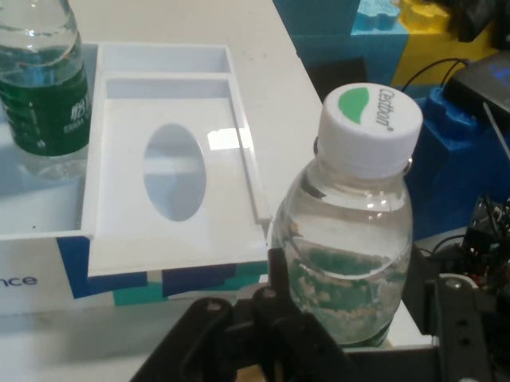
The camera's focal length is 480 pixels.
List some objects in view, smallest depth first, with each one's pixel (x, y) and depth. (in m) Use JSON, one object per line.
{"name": "white plastic tissue box", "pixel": [170, 200], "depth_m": 0.299}
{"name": "black electronic device", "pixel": [487, 80], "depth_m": 0.893}
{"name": "blue plastic block", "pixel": [458, 159], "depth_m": 0.903}
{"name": "blue plastic block", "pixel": [299, 17], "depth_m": 1.056}
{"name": "blue plastic block", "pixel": [372, 16], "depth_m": 1.117}
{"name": "yellow plastic block", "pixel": [417, 16], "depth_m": 1.165}
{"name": "blue plastic block", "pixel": [381, 53], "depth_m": 1.172}
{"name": "yellow plastic block", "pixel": [421, 49], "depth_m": 1.194}

